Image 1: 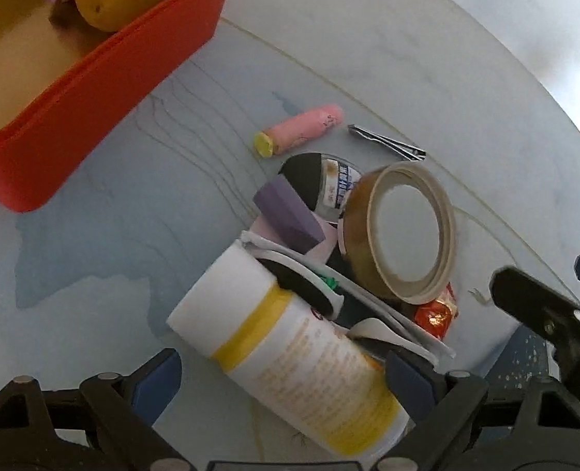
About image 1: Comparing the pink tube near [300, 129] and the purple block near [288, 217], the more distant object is the pink tube.
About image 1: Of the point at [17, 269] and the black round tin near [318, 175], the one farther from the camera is the black round tin near [318, 175].
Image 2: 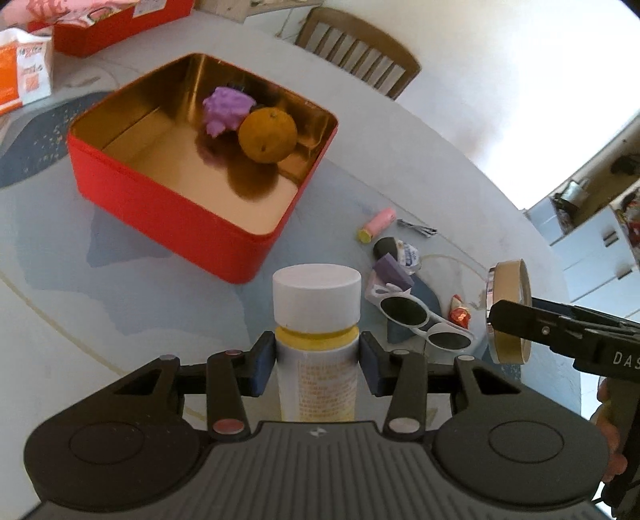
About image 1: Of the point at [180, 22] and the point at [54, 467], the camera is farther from the point at [180, 22].
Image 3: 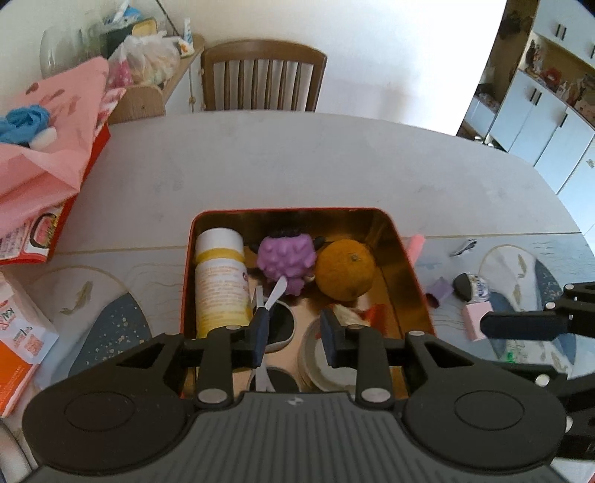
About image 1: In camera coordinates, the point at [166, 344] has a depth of 16.5 cm.
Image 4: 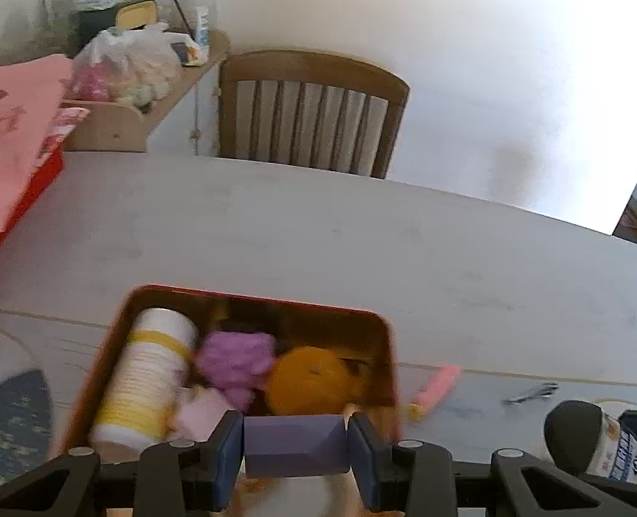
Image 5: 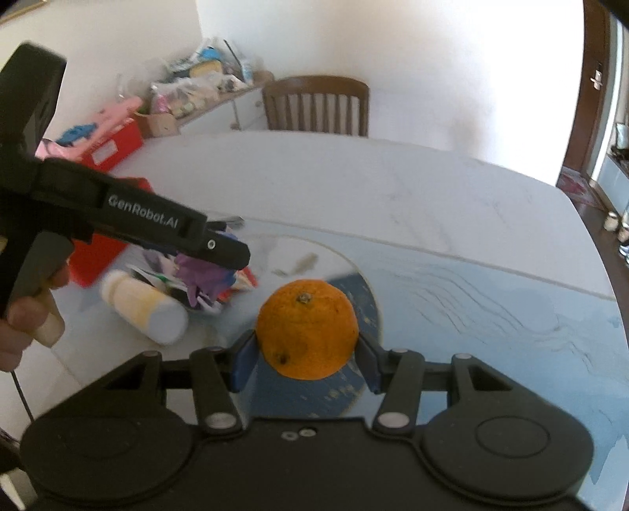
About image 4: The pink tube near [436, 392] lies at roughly 32.8 cm from the camera.
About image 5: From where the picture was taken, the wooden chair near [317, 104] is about 106.0 cm away.
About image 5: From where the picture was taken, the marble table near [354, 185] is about 41.3 cm away.
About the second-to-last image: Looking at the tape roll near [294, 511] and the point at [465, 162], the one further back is the point at [465, 162].
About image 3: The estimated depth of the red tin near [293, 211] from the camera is 24.4 cm.
